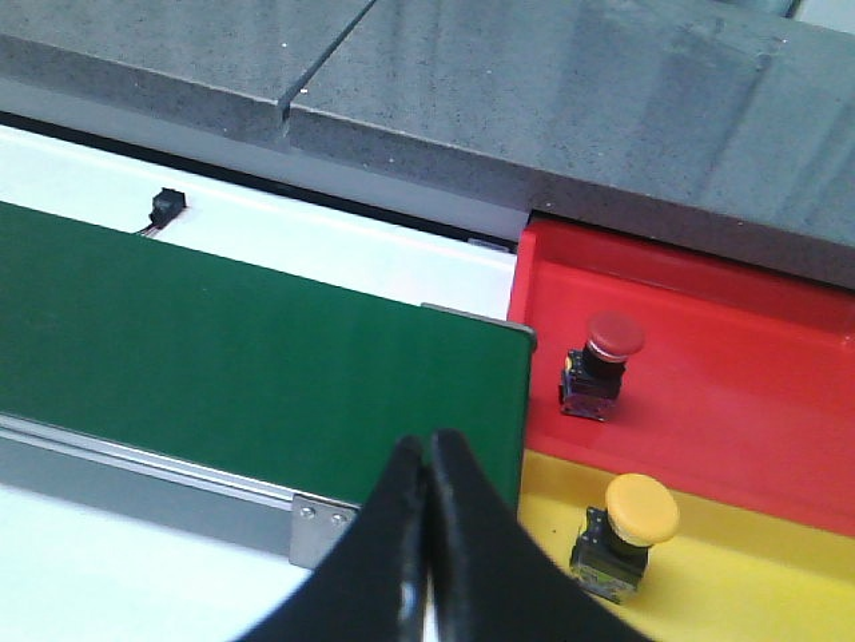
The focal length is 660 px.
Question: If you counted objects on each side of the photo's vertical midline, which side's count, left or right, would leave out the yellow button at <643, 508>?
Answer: left

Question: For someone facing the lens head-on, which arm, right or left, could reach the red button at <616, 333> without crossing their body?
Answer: left

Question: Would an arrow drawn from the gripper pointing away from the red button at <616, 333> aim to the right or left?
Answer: left

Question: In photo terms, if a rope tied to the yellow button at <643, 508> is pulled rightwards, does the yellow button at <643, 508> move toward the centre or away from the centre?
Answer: away from the centre

